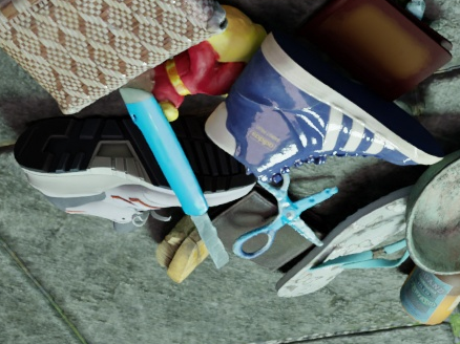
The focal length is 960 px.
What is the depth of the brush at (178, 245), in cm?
105.0
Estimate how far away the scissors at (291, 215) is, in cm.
104.7
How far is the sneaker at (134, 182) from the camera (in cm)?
98.0
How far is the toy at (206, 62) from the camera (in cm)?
86.8
